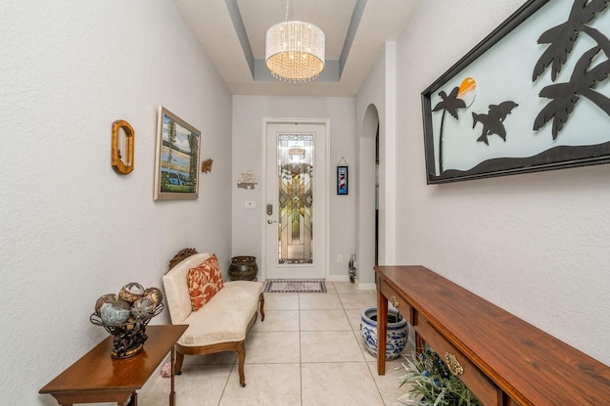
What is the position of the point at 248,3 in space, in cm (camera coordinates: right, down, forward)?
(-53, -186, 249)

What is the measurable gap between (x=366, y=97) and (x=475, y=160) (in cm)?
221

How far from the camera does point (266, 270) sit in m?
4.06

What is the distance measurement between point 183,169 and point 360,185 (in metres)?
2.27

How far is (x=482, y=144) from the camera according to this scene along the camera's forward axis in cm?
133

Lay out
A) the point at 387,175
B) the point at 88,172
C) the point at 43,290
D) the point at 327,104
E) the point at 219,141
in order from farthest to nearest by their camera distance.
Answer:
the point at 327,104
the point at 219,141
the point at 387,175
the point at 88,172
the point at 43,290

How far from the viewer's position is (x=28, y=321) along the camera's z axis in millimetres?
971

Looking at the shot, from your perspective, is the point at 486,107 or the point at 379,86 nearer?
the point at 486,107

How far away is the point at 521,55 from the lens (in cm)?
107

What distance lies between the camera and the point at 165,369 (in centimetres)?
194

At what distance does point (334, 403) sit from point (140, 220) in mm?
1642

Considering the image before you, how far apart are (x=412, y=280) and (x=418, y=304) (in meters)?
0.38

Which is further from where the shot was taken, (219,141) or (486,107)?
(219,141)

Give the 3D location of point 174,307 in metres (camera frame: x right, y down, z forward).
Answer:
(-0.87, 0.70, 1.81)

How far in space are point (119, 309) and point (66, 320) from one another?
0.20m

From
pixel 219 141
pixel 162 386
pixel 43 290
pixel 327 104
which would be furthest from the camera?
pixel 327 104

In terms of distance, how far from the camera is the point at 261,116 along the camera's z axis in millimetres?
3963

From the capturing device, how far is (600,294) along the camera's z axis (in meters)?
0.86

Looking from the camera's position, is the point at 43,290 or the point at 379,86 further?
the point at 379,86

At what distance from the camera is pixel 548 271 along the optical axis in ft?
3.36

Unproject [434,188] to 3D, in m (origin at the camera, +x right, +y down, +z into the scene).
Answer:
(0.91, -0.10, 1.88)

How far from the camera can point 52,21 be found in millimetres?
1054

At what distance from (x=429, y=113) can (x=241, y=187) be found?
9.27 feet
